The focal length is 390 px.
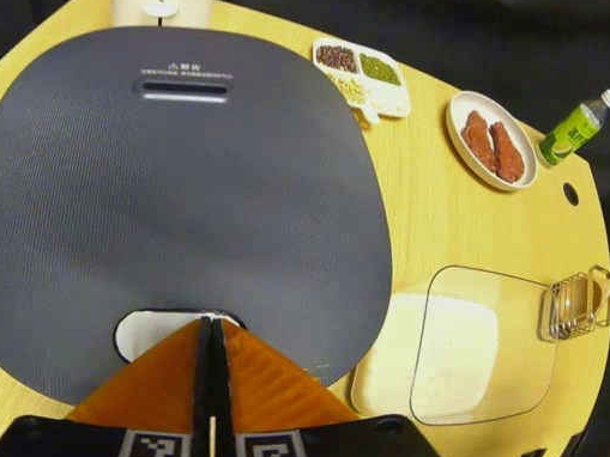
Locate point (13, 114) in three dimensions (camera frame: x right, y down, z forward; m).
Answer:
(-0.133, -0.057, 0.131)

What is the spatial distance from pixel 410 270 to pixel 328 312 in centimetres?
26.3

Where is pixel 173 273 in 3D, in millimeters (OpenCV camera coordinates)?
(-51, 21, 143)

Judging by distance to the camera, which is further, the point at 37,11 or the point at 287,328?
the point at 37,11

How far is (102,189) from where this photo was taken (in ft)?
0.461

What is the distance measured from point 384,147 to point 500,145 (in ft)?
0.739

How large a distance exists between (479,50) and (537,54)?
0.141 m

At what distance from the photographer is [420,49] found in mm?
661

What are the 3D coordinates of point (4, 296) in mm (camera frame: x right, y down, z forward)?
(-113, 36, 113)

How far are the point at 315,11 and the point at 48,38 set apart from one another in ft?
1.529

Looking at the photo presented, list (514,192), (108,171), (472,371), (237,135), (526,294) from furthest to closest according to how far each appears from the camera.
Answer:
(514,192) > (526,294) > (472,371) > (237,135) > (108,171)

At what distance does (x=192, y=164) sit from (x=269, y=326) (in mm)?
85

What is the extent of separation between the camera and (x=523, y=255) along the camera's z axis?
0.481 m

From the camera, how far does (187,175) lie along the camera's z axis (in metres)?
0.156

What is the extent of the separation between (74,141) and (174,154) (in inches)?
1.82

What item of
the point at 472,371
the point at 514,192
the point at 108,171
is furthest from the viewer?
the point at 514,192

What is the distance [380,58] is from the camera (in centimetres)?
54.3

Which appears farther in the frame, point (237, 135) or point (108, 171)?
point (237, 135)

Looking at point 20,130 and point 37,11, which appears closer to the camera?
point 20,130

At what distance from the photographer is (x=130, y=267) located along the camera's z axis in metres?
0.137

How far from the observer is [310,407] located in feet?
0.312

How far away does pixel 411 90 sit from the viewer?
54.7cm

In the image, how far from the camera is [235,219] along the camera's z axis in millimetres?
158
